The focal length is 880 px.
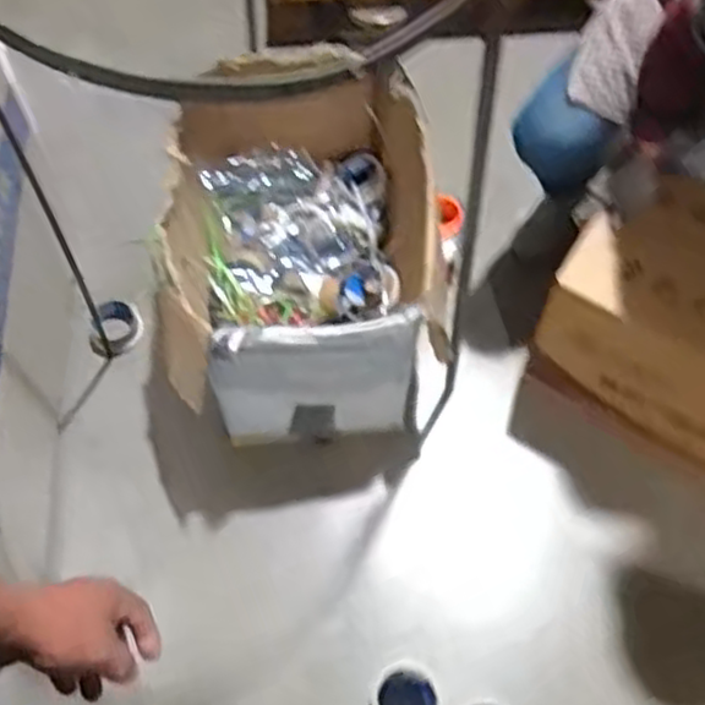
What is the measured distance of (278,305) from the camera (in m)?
1.437

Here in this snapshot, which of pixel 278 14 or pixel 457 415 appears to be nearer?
pixel 457 415

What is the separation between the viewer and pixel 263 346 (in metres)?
1.176

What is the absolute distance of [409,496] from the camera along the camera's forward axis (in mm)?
1518

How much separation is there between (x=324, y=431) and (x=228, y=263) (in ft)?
1.126

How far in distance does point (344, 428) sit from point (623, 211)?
1.820 ft

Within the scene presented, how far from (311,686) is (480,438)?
47.1 cm

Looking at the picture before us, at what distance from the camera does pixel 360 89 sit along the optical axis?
4.828 feet

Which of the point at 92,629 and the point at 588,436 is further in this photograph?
the point at 588,436

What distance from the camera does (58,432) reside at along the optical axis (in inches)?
59.08

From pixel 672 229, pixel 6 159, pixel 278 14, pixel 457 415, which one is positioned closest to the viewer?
pixel 6 159

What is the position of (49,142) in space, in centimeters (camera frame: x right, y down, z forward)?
(-46.0, -31.8, 131.0)

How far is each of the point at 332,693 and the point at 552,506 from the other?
1.519 feet

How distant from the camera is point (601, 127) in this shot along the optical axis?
1293 mm

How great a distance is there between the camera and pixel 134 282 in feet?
5.127

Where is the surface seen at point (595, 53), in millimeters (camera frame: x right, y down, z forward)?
(353, -435, 1259)

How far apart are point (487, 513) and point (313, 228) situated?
57.6 cm

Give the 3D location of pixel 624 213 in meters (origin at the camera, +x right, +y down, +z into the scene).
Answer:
(0.426, -0.218, 1.374)

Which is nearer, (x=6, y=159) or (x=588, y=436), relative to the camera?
(x=6, y=159)

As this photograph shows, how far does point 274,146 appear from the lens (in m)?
1.496

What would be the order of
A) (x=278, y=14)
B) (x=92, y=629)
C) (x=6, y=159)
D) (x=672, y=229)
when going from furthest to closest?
(x=278, y=14) > (x=672, y=229) > (x=6, y=159) > (x=92, y=629)

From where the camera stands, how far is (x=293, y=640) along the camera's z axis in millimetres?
1349

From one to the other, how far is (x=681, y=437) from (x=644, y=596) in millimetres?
262
